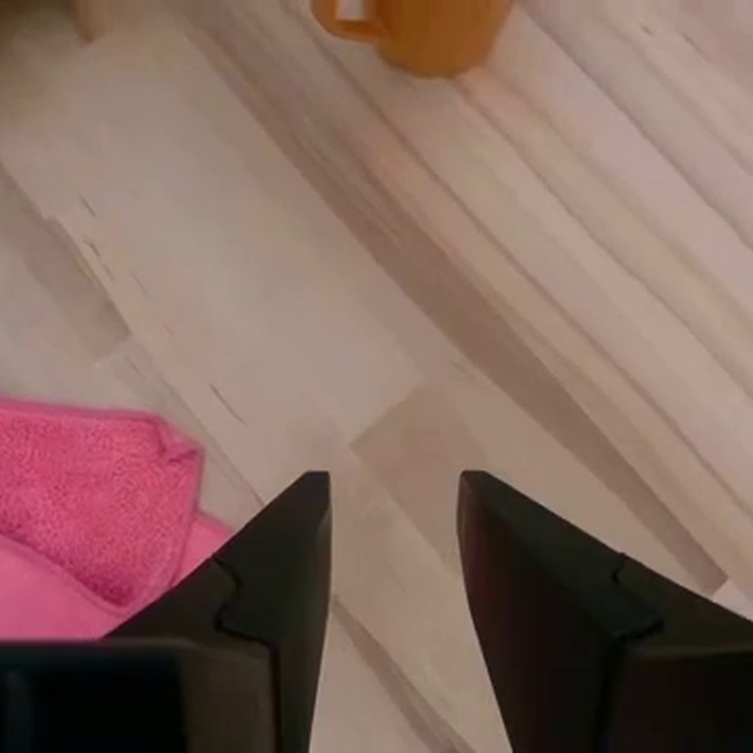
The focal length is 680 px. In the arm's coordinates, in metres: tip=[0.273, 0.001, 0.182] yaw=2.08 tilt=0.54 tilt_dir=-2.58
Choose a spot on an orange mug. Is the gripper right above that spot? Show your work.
Orange mug: pixel (431, 34)
Spot straight below the gripper: (379, 504)
Error right in the image ≈ 0.025 m
Error up in the image ≈ 0.209 m
Image right, in the arm's axes = (cos(yaw), sin(yaw)) = (cos(2.08), sin(2.08)) = (-0.487, 0.873)
Image up, in the arm's axes = (-sin(yaw), cos(yaw)) = (-0.873, -0.487)
Move = error right × image right + error up × image up = 0.025 × (-0.487, 0.873) + 0.209 × (-0.873, -0.487) = (-0.195, -0.080) m
Target = tip + move = (0.273, 0.001) + (-0.195, -0.080) = (0.078, -0.079) m
Length of the move = √((-0.195)² + (-0.080)²) = 0.211 m
Lined up (within 0.02 m)? 0.211 ≥ 0.02, so no
